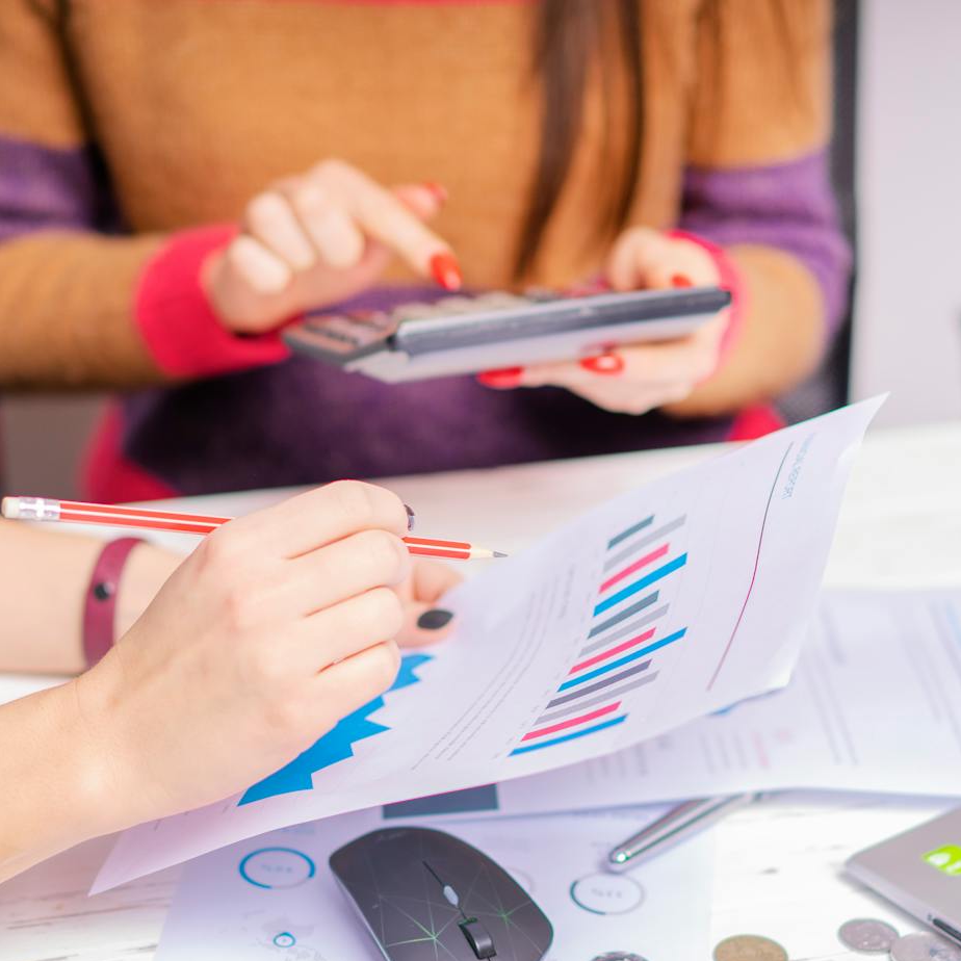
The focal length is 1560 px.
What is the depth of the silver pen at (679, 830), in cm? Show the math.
Opposite edges: (607, 869), (750, 793)
Physical size across the view ≈ 7.4 cm
Size in pixels = √((750 - 607)² + (869 - 793)²) = 162 px
Distance from the camera = focal length · physical size / size in pixels = 1560 · 7.4 / 162 = 71.3 cm
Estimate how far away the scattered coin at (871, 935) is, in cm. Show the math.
Opposite edges: (837, 933), (898, 933)
Physical size across the view ≈ 2.5 cm
Size in pixels = 898 - 837 = 61 px
Distance from the camera = focal length · physical size / size in pixels = 1560 · 2.5 / 61 = 63.9 cm
